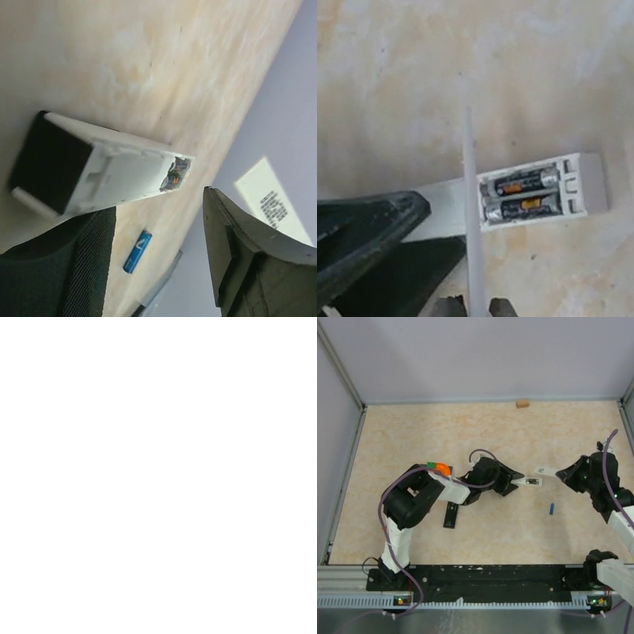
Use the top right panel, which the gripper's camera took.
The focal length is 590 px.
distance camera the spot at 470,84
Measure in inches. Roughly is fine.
about 13 in
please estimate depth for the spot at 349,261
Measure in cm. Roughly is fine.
about 27 cm
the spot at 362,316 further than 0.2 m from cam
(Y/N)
Y
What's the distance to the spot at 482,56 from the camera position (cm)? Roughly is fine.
about 33 cm
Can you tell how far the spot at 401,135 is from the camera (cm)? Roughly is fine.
about 37 cm
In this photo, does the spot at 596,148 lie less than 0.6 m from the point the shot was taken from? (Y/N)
Y
